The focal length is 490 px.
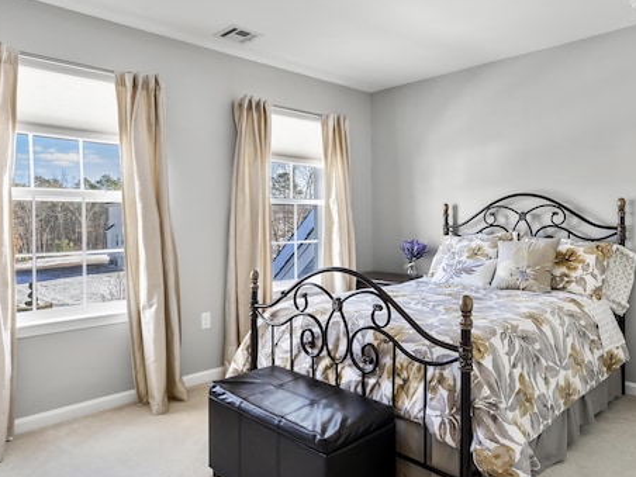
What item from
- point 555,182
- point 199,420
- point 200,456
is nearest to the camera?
point 200,456

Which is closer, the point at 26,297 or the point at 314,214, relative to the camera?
the point at 26,297

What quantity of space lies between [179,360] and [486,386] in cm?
212

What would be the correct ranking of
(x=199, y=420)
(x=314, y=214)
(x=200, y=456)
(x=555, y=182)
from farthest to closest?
(x=314, y=214), (x=555, y=182), (x=199, y=420), (x=200, y=456)

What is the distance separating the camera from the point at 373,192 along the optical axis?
4870 millimetres

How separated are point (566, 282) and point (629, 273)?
0.45 metres

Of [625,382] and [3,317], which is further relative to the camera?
[625,382]

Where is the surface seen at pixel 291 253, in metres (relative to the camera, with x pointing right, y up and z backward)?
(-0.22, -0.14, -4.37)

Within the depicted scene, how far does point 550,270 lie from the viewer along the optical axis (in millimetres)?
3121

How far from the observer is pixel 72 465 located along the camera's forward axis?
8.08 ft

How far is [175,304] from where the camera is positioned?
3.24 m

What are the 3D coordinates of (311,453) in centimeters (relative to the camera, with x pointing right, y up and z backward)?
(-2, -76, -175)

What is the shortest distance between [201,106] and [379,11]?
55.0 inches

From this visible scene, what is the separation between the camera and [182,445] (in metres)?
2.64

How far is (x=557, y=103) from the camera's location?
3.51 meters

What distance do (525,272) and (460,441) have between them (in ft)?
5.44

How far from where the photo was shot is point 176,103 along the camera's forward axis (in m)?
3.41

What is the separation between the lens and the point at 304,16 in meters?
3.09

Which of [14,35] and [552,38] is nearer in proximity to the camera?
[14,35]

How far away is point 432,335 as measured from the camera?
6.88ft

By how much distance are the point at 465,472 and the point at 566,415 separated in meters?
0.98

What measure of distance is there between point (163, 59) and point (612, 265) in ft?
10.8

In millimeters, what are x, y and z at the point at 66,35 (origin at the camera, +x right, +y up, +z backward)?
(-1475, 1195, -2937)
